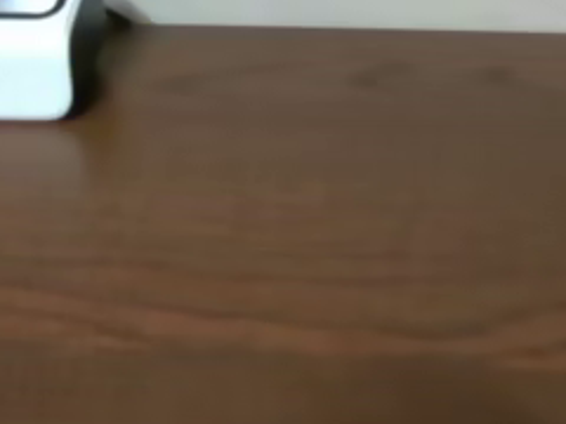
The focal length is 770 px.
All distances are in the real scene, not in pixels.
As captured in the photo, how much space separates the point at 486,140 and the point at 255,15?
0.737 feet

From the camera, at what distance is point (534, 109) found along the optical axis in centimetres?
48.6

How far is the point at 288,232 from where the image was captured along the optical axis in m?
0.392

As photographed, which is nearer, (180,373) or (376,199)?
(180,373)

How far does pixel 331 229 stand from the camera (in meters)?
0.393

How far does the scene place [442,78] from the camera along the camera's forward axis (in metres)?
0.522

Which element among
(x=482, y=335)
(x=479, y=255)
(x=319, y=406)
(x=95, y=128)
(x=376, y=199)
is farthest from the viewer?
(x=95, y=128)

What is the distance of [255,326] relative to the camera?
34.1cm

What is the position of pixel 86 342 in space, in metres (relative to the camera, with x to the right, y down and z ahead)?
(-0.084, 0.055, 0.334)

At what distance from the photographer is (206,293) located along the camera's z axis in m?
0.358

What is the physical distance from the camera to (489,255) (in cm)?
37.3

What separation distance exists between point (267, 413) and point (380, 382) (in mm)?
47

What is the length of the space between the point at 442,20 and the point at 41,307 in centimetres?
37.4

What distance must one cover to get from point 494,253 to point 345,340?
94mm

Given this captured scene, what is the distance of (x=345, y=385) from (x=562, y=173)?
19.9cm

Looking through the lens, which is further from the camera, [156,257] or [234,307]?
[156,257]

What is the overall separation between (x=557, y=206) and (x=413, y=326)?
0.123 meters

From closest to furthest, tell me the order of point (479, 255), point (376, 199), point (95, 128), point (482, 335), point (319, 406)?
point (319, 406)
point (482, 335)
point (479, 255)
point (376, 199)
point (95, 128)

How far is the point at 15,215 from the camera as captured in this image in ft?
1.337

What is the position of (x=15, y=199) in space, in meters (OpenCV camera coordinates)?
(-0.145, -0.008, 0.419)

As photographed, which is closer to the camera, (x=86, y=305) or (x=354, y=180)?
(x=86, y=305)

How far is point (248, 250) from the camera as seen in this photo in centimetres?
38.1

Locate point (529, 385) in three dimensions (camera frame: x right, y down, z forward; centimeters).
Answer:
(9.9, 6.9, 31.1)
